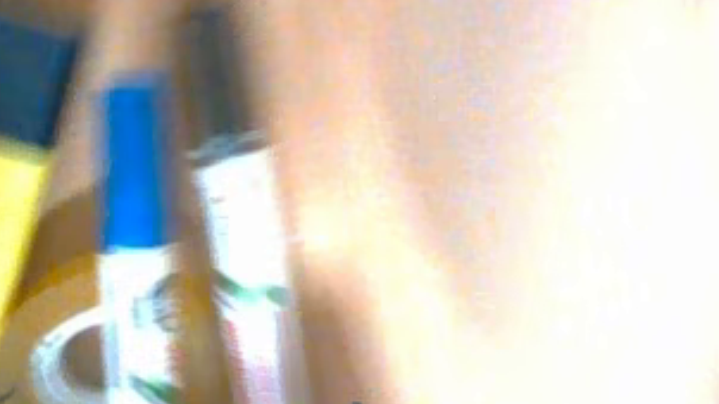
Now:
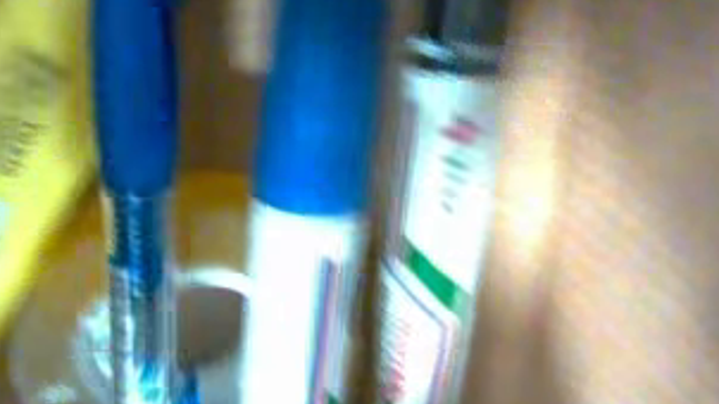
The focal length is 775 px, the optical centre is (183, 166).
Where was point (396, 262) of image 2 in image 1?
[217, 289]
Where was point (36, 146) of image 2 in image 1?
out of view
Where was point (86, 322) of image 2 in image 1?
[34, 359]
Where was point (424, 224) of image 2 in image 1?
[224, 257]
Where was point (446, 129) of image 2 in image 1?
[218, 197]
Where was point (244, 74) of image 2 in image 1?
[99, 190]
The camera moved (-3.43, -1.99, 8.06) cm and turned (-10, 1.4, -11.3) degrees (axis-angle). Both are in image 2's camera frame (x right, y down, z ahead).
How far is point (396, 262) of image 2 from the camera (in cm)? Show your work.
In image 1: (217, 289)
Lens distortion: small
Corrected for the turn = (217, 289) rotated by (10, -1.4, 11.3) degrees = (187, 156)
Shift in x = 187 - 396 = -209 px
Pixels from centre = 187 - 183 = 4 px
Depth = (focal length · move right - pixels from centre · move ahead) / shift = (775 · (-3.43) - 4 · 8.06) / (-209) = (-2658.25 - 32.24) / (-209) = -2690.49 / (-209) = 12.9 cm
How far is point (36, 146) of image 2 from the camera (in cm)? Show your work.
In image 1: out of view, so can't triangulate
Depth ≈ 11.4 cm
